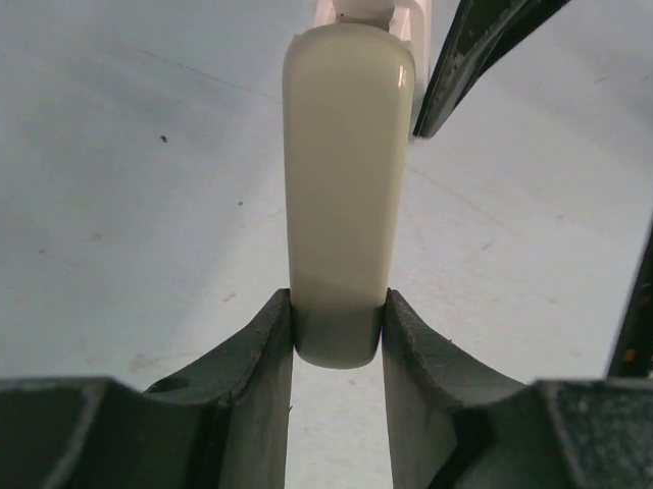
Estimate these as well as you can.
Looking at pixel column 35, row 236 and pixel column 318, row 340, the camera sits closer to pixel column 318, row 340.
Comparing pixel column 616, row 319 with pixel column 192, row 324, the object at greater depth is pixel column 616, row 319.
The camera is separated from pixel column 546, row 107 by 12.2 inches.
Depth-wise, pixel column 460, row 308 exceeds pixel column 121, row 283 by 1.5 inches.
